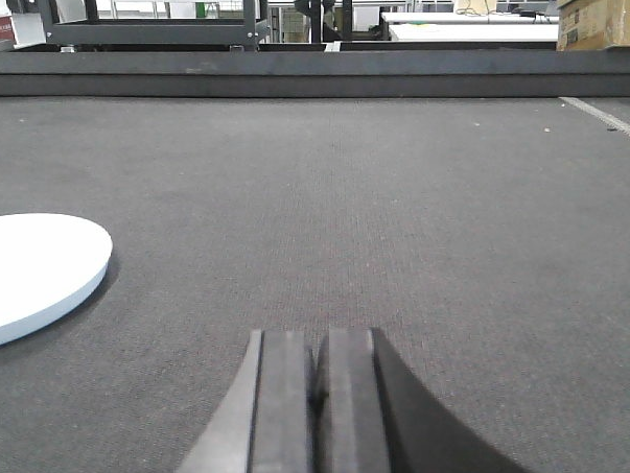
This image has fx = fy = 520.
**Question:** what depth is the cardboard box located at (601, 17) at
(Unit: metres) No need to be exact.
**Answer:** 1.03 m

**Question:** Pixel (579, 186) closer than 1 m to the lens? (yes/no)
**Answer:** Yes

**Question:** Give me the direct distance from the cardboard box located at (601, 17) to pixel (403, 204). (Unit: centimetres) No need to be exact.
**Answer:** 79 cm

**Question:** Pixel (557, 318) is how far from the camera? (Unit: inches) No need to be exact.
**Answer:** 14 in

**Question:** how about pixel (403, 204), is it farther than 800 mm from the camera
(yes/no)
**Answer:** No

